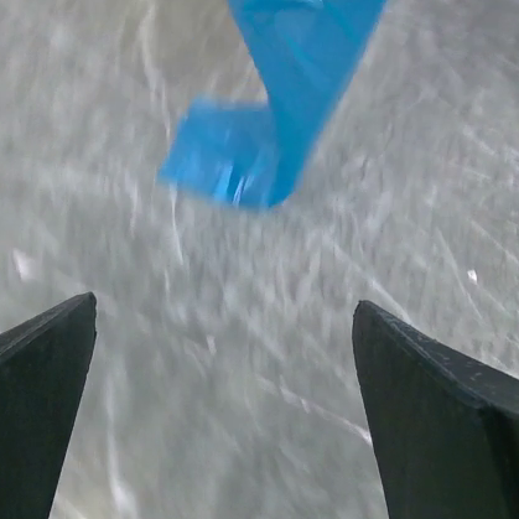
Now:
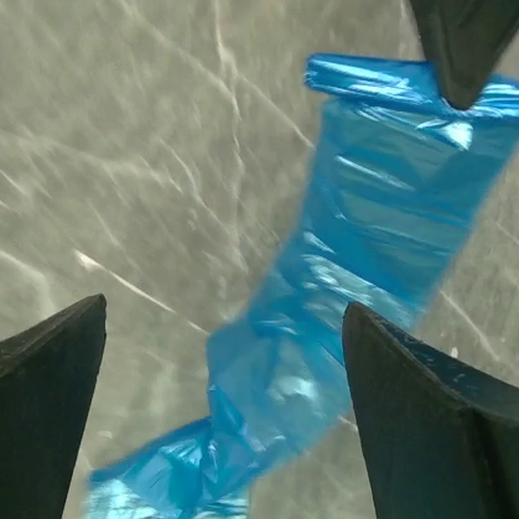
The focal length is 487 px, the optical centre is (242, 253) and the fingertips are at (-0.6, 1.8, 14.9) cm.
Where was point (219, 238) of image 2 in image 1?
[161, 237]
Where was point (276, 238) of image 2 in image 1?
[216, 235]
